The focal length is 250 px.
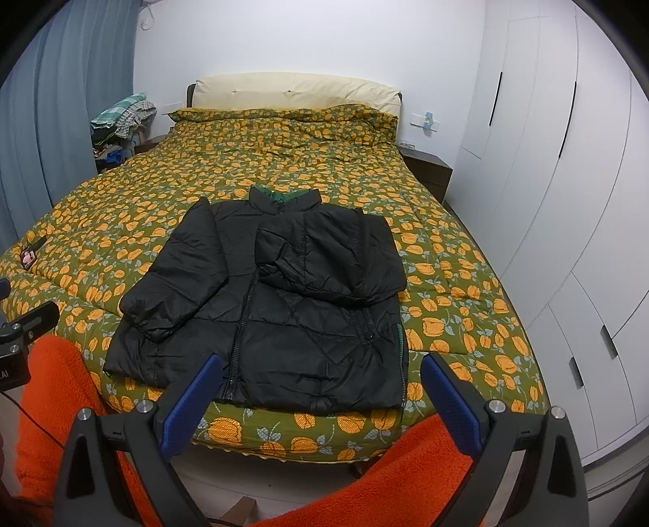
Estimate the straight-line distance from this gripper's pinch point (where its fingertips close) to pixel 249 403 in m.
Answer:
0.223

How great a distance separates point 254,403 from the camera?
288 mm

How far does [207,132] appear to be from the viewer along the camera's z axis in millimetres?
1358

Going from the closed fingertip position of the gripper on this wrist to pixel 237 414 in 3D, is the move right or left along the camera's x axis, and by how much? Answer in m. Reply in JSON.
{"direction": "left", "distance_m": 0.109}

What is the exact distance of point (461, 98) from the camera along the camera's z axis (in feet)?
4.582

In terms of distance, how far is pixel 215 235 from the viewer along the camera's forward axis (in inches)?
18.54

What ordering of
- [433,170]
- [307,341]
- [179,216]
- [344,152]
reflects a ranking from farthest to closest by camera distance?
[433,170] → [344,152] → [179,216] → [307,341]

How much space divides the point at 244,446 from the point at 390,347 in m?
0.248

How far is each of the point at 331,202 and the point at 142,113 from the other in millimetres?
2189

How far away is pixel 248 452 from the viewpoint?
27.3 centimetres

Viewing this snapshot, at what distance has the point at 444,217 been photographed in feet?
2.576

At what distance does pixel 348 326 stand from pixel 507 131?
170.0 cm

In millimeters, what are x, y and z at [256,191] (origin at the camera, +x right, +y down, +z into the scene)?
(-187, -260, 694)

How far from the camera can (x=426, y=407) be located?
299mm

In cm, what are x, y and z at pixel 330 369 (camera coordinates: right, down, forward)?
(1.5, 12.4, 32.4)

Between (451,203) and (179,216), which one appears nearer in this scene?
(179,216)

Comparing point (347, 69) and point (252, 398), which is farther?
point (347, 69)

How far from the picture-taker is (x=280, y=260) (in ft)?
1.408

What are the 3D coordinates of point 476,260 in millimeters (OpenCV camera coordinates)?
(438, -53, 591)

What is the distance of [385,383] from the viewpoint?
0.967 ft

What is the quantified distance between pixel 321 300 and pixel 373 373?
16.0cm

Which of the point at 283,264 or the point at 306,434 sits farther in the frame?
the point at 283,264

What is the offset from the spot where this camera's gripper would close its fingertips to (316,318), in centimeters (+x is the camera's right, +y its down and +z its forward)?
(-0.5, 2.7, 26.6)

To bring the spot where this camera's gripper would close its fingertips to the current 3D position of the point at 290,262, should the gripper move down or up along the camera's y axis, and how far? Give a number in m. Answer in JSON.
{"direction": "up", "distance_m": 0.065}

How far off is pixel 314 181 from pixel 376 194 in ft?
0.794

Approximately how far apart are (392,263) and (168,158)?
4.475ft

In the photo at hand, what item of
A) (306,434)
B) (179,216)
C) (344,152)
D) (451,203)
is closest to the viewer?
(306,434)
